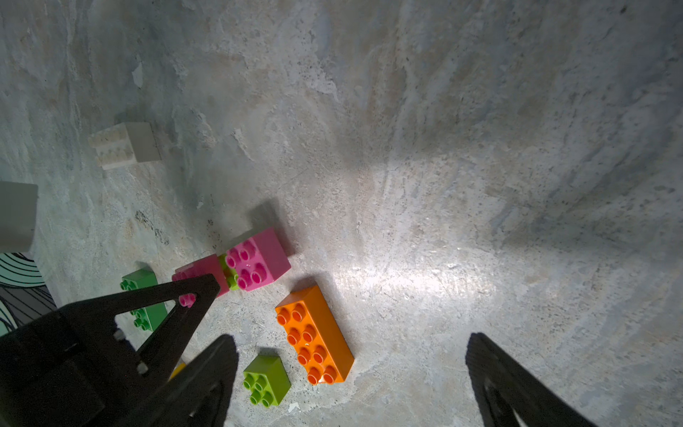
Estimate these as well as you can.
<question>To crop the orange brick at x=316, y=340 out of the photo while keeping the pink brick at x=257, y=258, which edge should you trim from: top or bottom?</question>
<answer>Bottom.</answer>
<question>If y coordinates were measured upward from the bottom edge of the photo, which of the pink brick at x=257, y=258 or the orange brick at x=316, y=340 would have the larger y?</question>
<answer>The pink brick.</answer>
